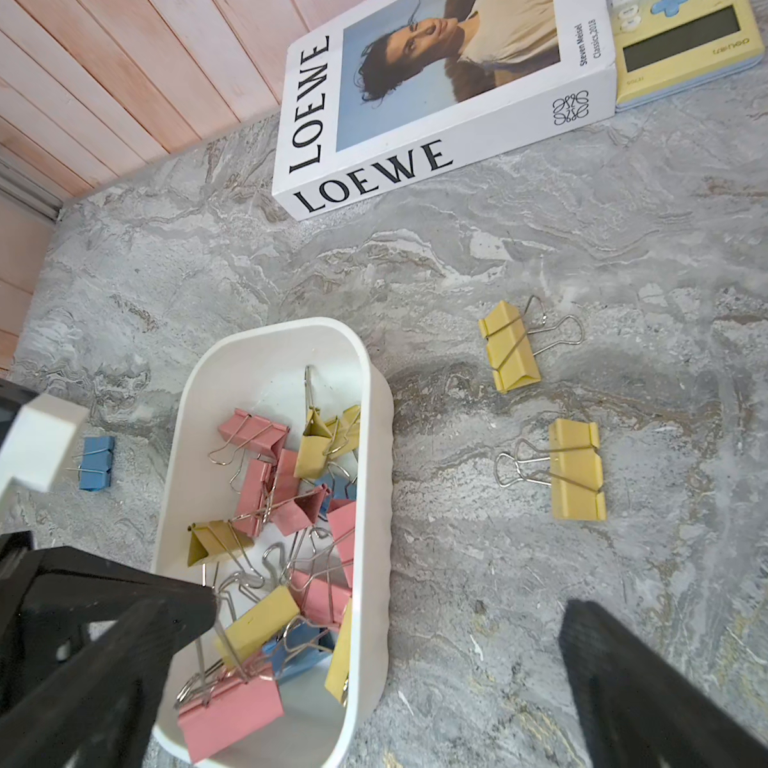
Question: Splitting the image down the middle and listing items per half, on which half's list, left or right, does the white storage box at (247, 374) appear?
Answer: left

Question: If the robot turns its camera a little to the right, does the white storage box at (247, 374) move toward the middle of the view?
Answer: no

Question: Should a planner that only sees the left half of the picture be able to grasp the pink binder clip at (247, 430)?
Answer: yes

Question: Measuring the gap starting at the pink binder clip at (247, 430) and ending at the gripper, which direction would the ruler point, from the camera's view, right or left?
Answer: right

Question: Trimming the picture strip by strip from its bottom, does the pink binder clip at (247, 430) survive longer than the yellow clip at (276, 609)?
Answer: yes

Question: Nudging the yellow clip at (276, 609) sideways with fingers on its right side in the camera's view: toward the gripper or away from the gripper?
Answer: away from the gripper

